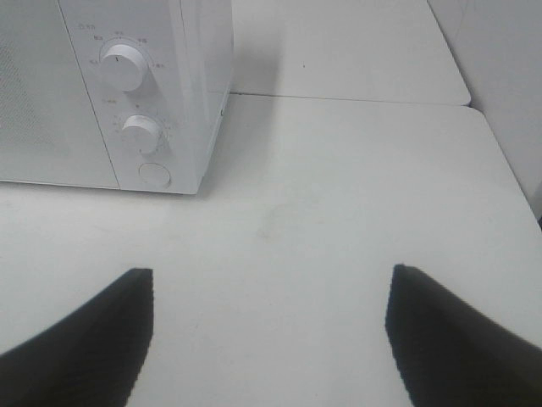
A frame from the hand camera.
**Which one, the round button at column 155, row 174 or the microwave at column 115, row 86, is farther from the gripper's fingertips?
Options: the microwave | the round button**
the round button

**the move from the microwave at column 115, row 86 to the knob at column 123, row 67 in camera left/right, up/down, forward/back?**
right 0.012 metres; up 0.013 metres; back 0.014 metres

